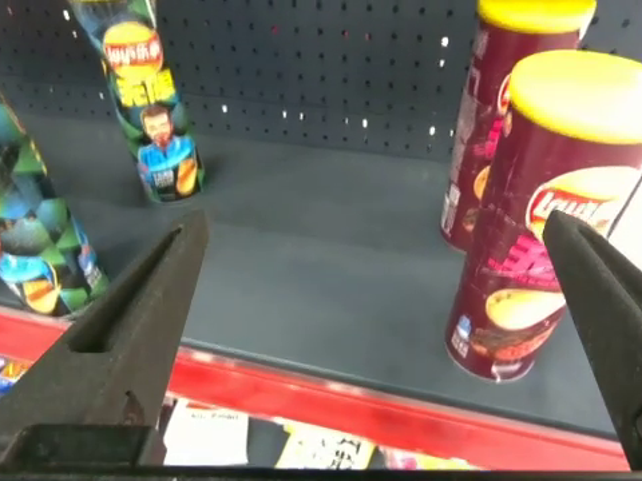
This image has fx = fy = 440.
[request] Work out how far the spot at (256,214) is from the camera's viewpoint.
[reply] ~17.6 inches
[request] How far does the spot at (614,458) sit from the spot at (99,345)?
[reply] ~12.6 inches
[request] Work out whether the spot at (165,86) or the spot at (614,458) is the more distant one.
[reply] the spot at (165,86)
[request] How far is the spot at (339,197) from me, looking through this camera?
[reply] ~18.2 inches
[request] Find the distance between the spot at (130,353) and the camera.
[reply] ~3.3 inches
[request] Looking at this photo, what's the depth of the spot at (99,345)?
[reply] ~3.4 inches
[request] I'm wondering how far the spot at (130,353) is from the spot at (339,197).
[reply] ~15.3 inches
